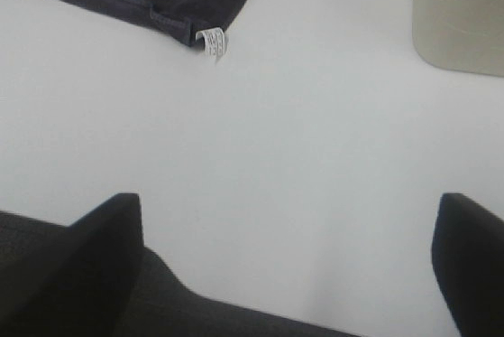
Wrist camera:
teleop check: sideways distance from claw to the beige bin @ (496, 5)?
Around 0.148 metres to the right.
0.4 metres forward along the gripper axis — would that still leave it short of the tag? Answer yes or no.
No
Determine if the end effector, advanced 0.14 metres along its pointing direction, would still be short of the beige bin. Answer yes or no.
Yes
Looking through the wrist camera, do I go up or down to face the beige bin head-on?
Up, in the image.
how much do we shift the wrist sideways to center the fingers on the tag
From here, 0.059 metres to the left.
